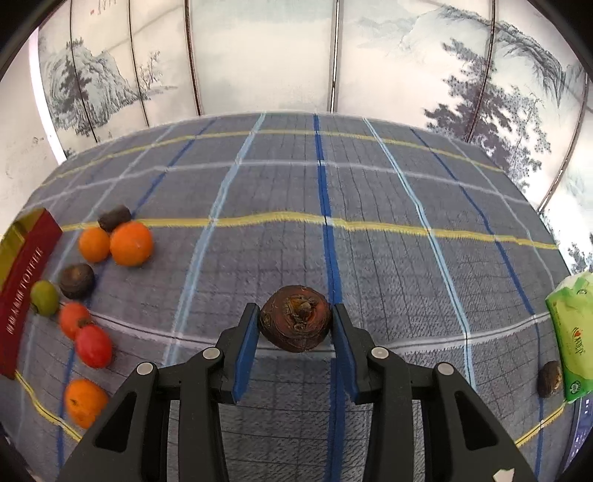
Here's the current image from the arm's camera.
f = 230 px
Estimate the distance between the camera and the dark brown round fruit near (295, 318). Maybe 10.4 centimeters.
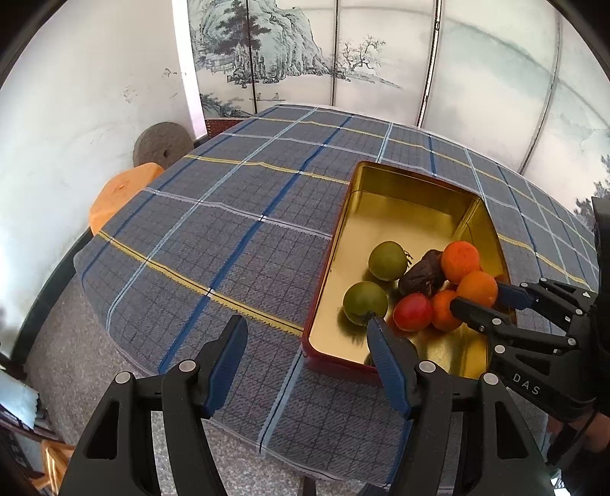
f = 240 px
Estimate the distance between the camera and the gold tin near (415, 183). Maybe 26.3 centimeters.
